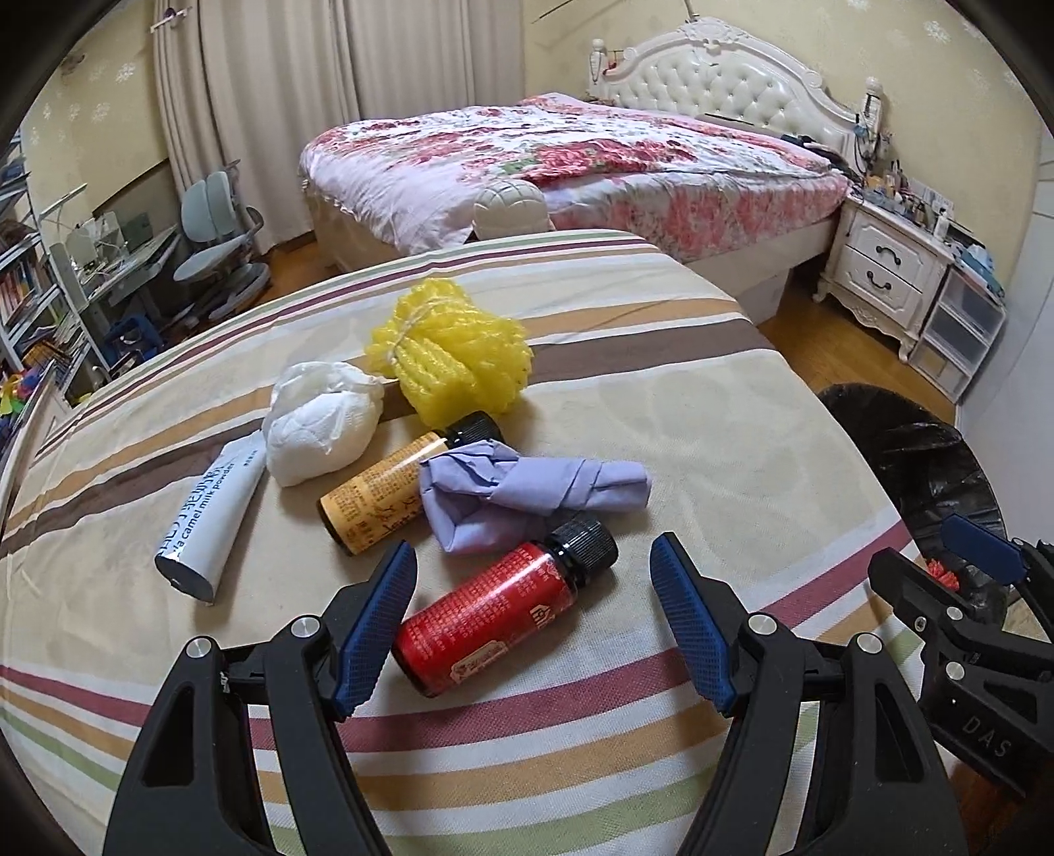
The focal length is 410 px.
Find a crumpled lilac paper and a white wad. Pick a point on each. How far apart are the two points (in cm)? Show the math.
Crumpled lilac paper: pixel (527, 491), depth: about 12.1 cm
White wad: pixel (320, 422), depth: about 13.6 cm
Difference in the image plane: about 8.0 cm
Depth difference = 13.6 - 12.1 = 1.5 cm
Straight-line distance = sqrt(difference in the image plane^2 + depth difference^2) = sqrt(8.0^2 + 1.5^2) = 8.1 cm
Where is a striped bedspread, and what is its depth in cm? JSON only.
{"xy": [659, 409], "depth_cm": 17.3}
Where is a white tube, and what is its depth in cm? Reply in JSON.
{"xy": [208, 527], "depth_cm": 11.4}
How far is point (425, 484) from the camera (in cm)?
11.9
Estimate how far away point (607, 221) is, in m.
0.542
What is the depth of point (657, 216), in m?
0.600
